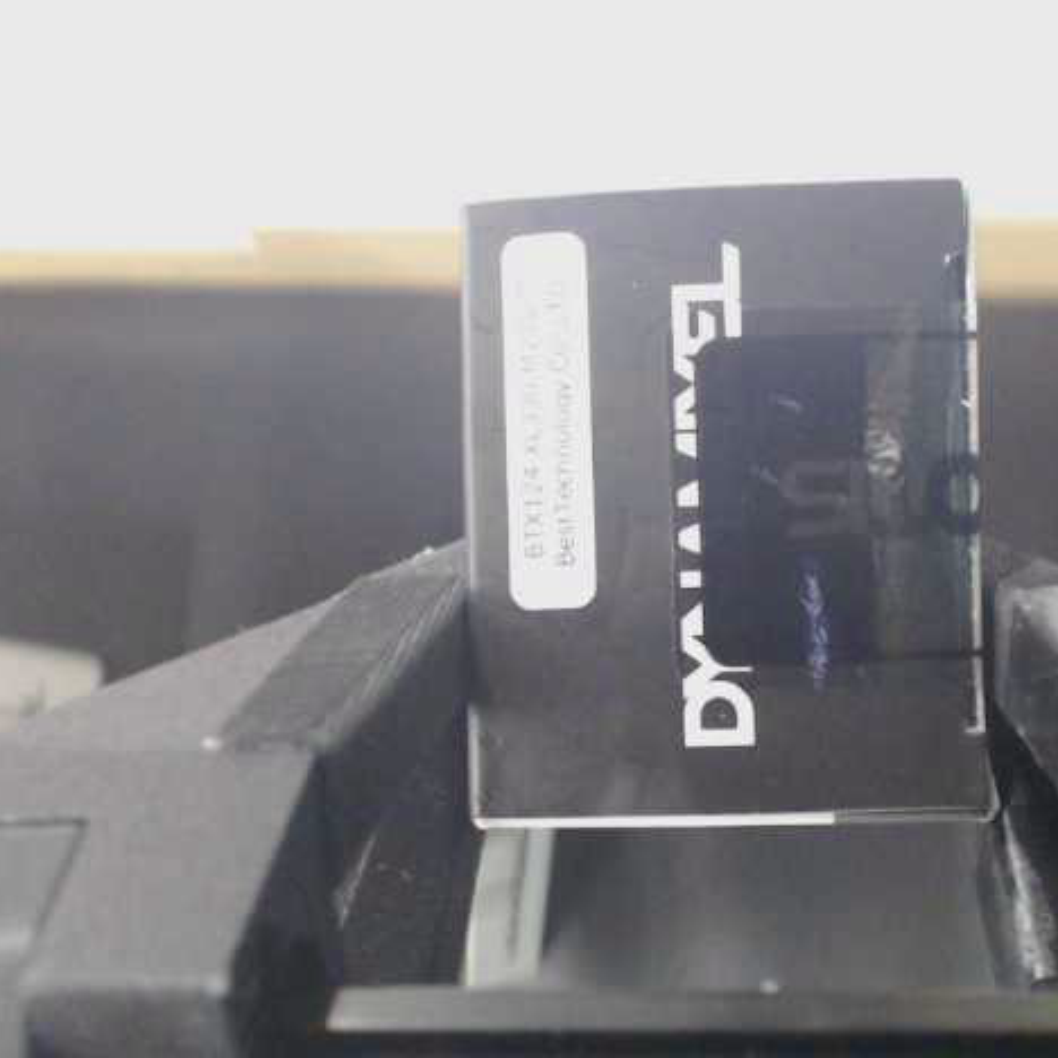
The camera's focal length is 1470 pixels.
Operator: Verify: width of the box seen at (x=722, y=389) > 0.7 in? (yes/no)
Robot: Yes.
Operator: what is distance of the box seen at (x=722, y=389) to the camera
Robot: 0.132 m.
